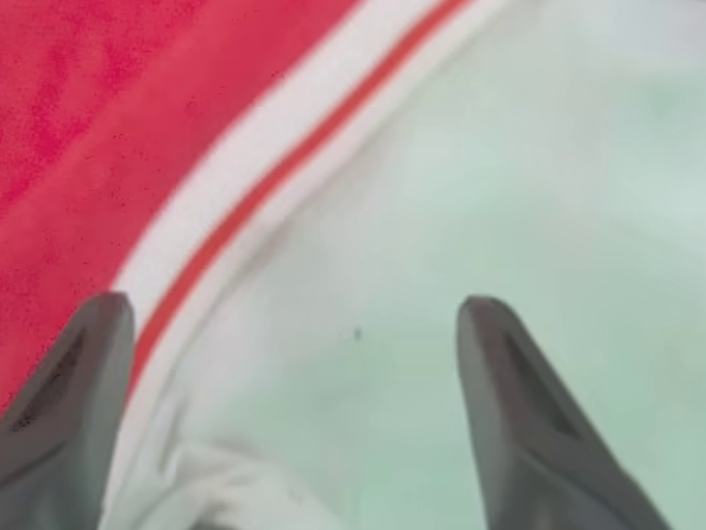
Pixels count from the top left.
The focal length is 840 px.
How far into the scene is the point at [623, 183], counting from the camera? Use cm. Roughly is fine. 16
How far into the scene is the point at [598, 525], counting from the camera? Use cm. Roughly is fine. 8
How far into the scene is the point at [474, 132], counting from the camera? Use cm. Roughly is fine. 16
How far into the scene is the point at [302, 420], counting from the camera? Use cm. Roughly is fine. 16
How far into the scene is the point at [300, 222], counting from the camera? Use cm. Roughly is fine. 16
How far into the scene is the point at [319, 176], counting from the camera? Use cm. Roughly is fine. 16
